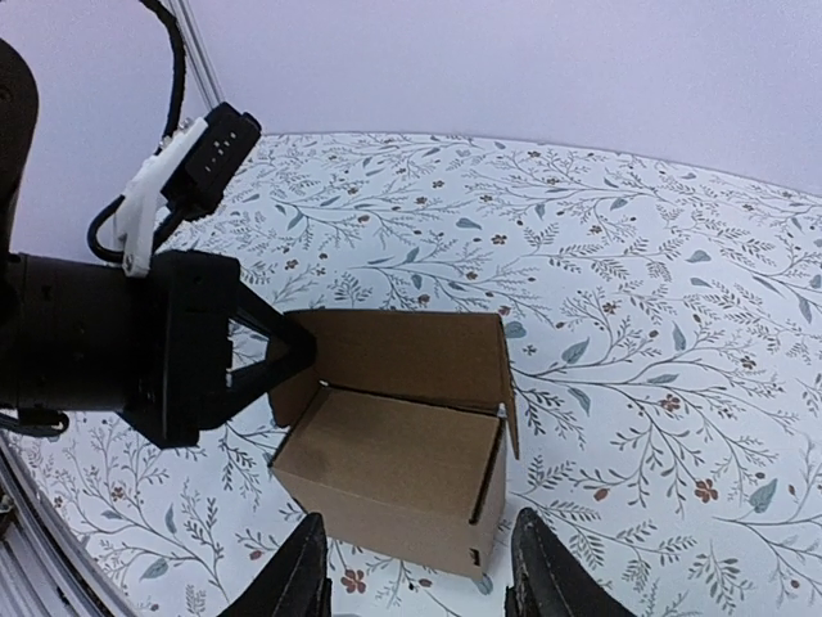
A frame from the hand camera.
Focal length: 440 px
How far does the arm still need to advance before the fingertips are even with the plain brown cardboard box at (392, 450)?
roughly 9.5 centimetres
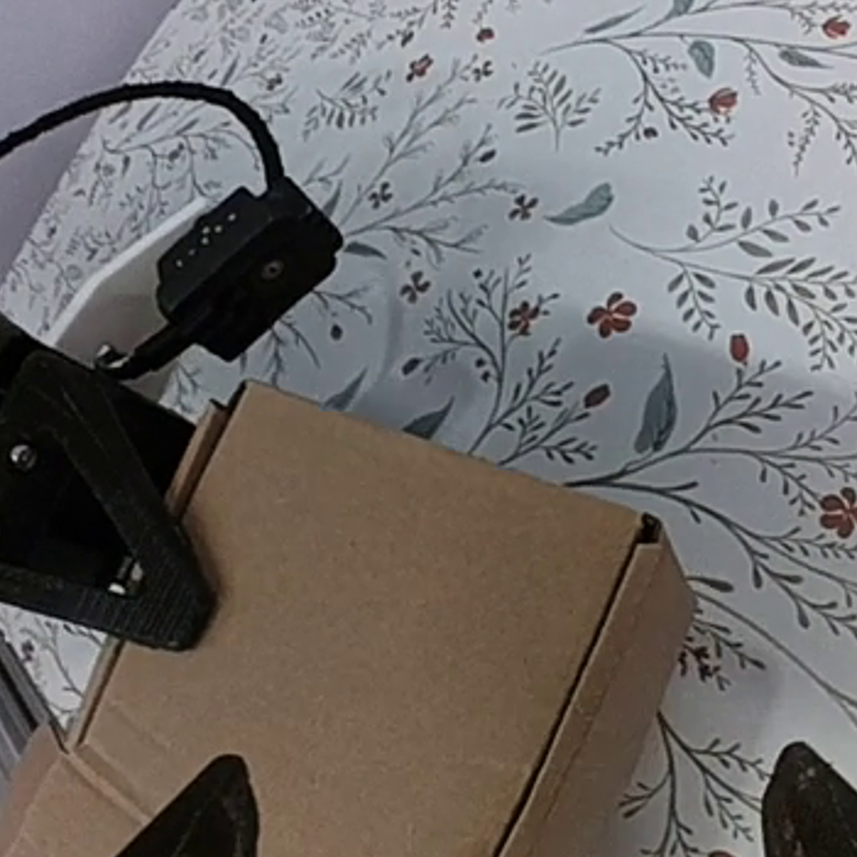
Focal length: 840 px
How far does the arm still need to advance before the fingertips are even with the plain brown cardboard box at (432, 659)?
roughly 4.9 centimetres
